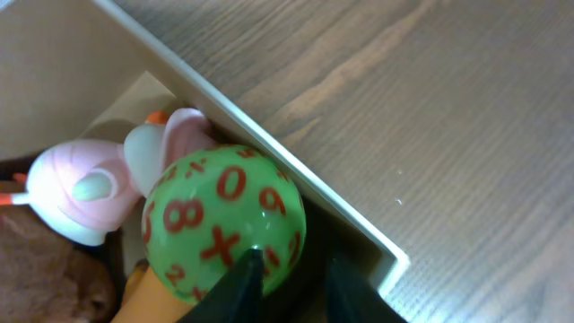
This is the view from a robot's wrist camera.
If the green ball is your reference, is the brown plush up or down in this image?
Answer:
Down
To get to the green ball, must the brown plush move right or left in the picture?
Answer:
Right
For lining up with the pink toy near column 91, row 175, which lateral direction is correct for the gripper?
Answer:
Left
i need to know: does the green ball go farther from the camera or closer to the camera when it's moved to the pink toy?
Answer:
Farther
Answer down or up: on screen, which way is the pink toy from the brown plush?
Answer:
Up
